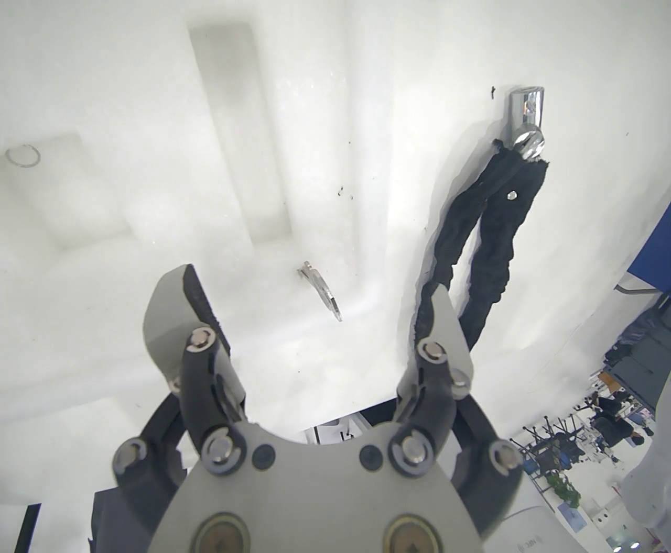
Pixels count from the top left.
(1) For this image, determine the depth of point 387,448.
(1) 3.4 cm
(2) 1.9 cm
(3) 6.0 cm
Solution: (3) 6.0 cm
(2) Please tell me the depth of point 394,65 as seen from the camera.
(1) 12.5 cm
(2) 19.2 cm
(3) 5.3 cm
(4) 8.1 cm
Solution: (1) 12.5 cm
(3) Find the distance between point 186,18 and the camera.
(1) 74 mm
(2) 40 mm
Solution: (1) 74 mm
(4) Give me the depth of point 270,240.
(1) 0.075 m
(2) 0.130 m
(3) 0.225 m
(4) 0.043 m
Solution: (2) 0.130 m
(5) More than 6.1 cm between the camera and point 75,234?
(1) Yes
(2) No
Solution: (1) Yes
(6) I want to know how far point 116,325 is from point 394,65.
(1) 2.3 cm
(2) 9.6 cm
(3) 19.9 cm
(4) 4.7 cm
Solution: (3) 19.9 cm
